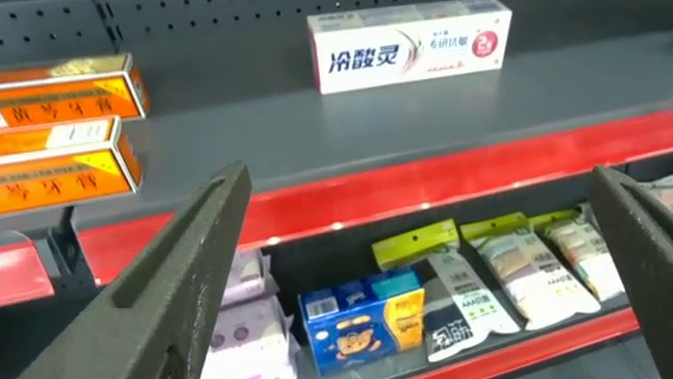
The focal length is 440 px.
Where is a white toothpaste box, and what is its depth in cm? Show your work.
Position in the image: (381, 47)
Edge pixels: (313, 55), (507, 33)
Span in the image = √((507 - 313)² + (55 - 33)²) = 195 px
True span ≈ 19.1 cm
Depth = focal length · true span / span in the image = 440 · 19.1 / 195 = 43.1 cm
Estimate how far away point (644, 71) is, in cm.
44.3
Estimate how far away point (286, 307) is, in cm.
73.5
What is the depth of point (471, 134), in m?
0.360
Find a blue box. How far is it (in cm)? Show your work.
Position in the image: (364, 312)
Edge pixels: (310, 335), (423, 303)
Span in the image = √((423 - 310)² + (335 - 303)²) = 117 px
True span ≈ 15.6 cm
Depth = focal length · true span / span in the image = 440 · 15.6 / 117 = 58.7 cm
